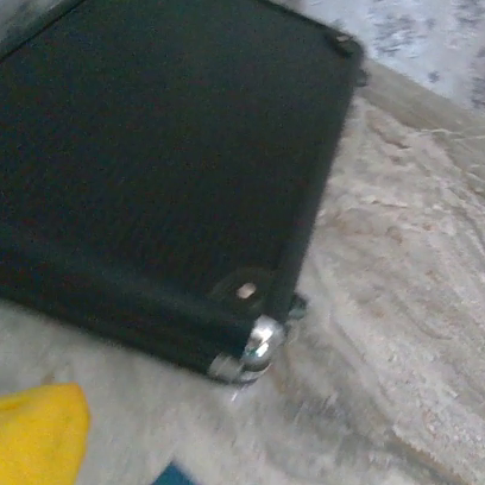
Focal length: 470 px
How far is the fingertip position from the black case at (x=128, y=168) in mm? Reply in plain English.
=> 184 millimeters.
